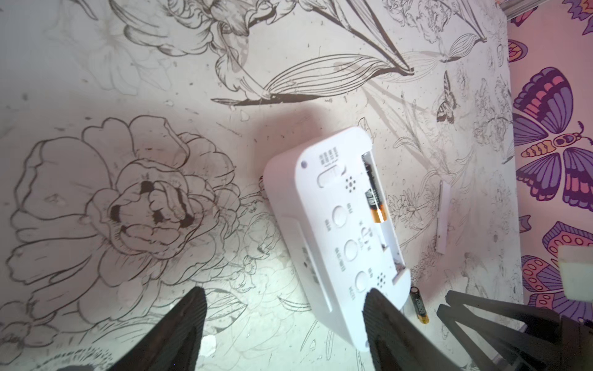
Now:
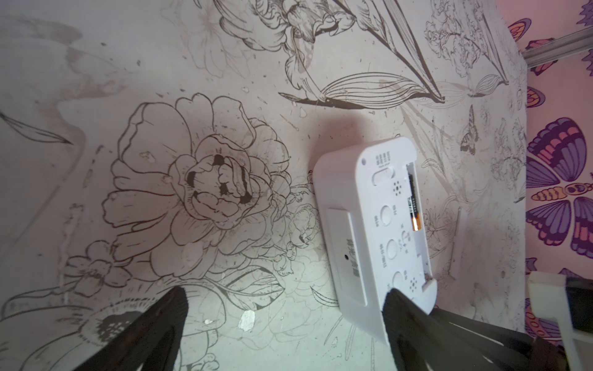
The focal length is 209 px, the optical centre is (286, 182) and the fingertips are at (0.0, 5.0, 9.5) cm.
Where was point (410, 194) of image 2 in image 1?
[368, 186]
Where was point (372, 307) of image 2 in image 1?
[337, 313]
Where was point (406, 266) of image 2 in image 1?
[370, 263]
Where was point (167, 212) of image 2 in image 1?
[91, 255]
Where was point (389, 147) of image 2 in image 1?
[336, 142]
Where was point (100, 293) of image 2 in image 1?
[22, 356]
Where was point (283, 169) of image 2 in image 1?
[229, 182]
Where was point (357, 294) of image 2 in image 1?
[321, 300]
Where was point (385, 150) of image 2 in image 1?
[330, 146]
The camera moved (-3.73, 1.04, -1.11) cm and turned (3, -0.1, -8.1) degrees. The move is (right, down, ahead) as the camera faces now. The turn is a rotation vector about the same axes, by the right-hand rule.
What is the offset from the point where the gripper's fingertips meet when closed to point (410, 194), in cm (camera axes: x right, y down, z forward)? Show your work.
Match in image 1: (368, 186)
Lens distortion: small
Without the rotation = (368, 186) rotated by (-3, 0.1, 8.1) degrees = (367, 209)
Disparity in x = 367 - 410 = -43 px
Pixels from centre = 367 - 286 = 81 px
Depth = (focal length * move right - pixels from centre * move ahead) / disparity = (209 * (-3.73) - 81 * (-1.11)) / (-43) = (-779.57 - (-89.91)) / (-43) = -689.66 / (-43) = 16.0 cm
Right of the camera = (x - centre x) * depth / focal length = (410 - 286) * 16.0 / 209 = 9.5 cm
Down from the camera = (y - centre y) * depth / focal length = (194 - 182) * 16.0 / 209 = 0.9 cm
Offset = (right, down, depth) - fingertips = (9.5, 0.9, 16.0) - (0.0, 5.0, 9.5) = (9.5, -4.1, 6.5) cm
Between the fingers? no
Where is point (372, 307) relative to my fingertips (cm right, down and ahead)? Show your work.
Match in image 1: (337, 313)
Lens distortion: small
Without the rotation = (337, 313) rotated by (-3, 0.1, 8.1) degrees = (319, 335)
Disparity in x = 319 - 372 = -53 px
Pixels from centre = 319 - 286 = 33 px
Depth = (focal length * move right - pixels from centre * move ahead) / disparity = (209 * (-3.73) - 33 * (-1.11)) / (-53) = (-779.57 - (-36.63)) / (-53) = -742.94 / (-53) = 14.0 cm
Right of the camera ~ 5.8 cm
Down from the camera ~ 7.9 cm
Offset = (right, down, depth) - fingertips = (5.8, 7.9, 14.0) - (0.0, 5.0, 9.5) = (5.8, 2.9, 4.5) cm
Between the fingers? no
